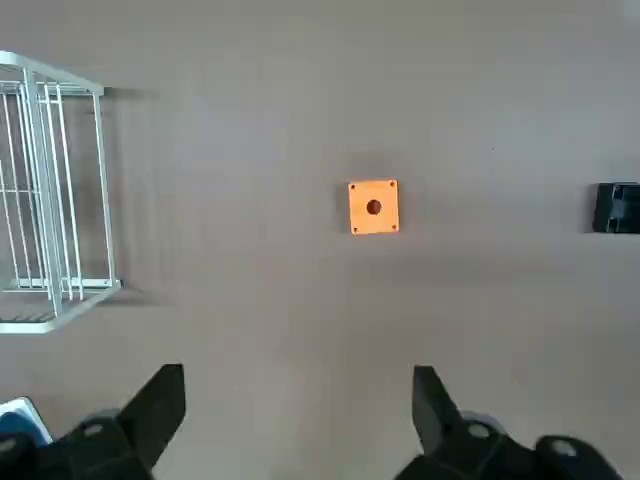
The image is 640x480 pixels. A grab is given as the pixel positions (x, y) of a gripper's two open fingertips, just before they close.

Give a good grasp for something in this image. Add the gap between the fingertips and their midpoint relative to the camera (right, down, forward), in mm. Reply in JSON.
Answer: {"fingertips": [[343, 208], [400, 203]], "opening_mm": 90, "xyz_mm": [78, -61, 603]}

